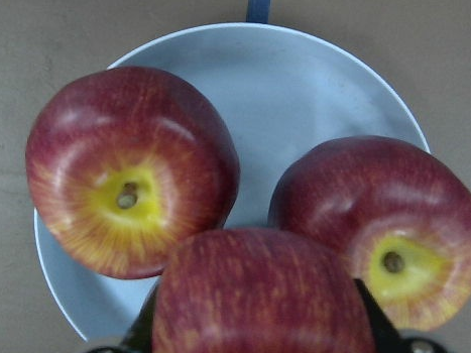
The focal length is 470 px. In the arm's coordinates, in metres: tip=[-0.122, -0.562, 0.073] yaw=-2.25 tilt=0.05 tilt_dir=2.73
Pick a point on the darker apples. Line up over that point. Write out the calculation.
Darker apples: pixel (131, 169)
Where the gripper would land: (245, 231)
Offset right in the picture ≈ -0.041 m
Offset up in the picture ≈ 0.048 m
Picture right, in the arm's axes = (cos(yaw), sin(yaw)) = (cos(-2.25), sin(-2.25)) = (-0.628, -0.778)
Picture up, in the arm's axes = (-sin(yaw), cos(yaw)) = (0.778, -0.628)
Move = offset right × picture right + offset up × picture up = -0.041 × (-0.628, -0.778) + 0.048 × (0.778, -0.628) = (0.063, 0.002) m
Target = tip + move = (-0.122, -0.562) + (0.063, 0.002) = (-0.059, -0.560) m
Distance to move = √(0.063² + 0.002²) = 0.063 m
Lined up before the move (within 0.02 m)? 0.063 ≥ 0.02, so no
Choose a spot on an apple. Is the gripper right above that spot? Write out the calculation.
Apple: pixel (260, 307)
Where the gripper would land: (245, 231)
Offset right in the picture ≈ -0.003 m
Offset up in the picture ≈ 0.025 m (measured in the arm's xy plane; from this camera angle, the point appears below the landing spot)
Picture right, in the arm's axes = (cos(yaw), sin(yaw)) = (cos(-2.25), sin(-2.25)) = (-0.628, -0.778)
Picture up, in the arm's axes = (-sin(yaw), cos(yaw)) = (0.778, -0.628)
Move = offset right × picture right + offset up × picture up = -0.003 × (-0.628, -0.778) + 0.025 × (0.778, -0.628) = (0.021, -0.013) m
Target = tip + move = (-0.122, -0.562) + (0.021, -0.013) = (-0.101, -0.575) m
Distance to move = √(0.021² + (-0.013)²) = 0.025 m
Lined up (within 0.02 m)? 0.025 ≥ 0.02, so no
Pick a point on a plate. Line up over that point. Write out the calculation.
Plate: pixel (301, 95)
Where the gripper would land: (245, 231)
Offset right in the picture ≈ 0.026 m
Offset up in the picture ≈ 0.067 m
Picture right, in the arm's axes = (cos(yaw), sin(yaw)) = (cos(-2.25), sin(-2.25)) = (-0.628, -0.778)
Picture up, in the arm's axes = (-sin(yaw), cos(yaw)) = (0.778, -0.628)
Move = offset right × picture right + offset up × picture up = 0.026 × (-0.628, -0.778) + 0.067 × (0.778, -0.628) = (0.036, -0.062) m
Target = tip + move = (-0.122, -0.562) + (0.036, -0.062) = (-0.086, -0.624) m
Distance to move = √(0.036² + (-0.062)²) = 0.072 m
Lined up before the move (within 0.02 m)? 0.072 ≥ 0.02, so no
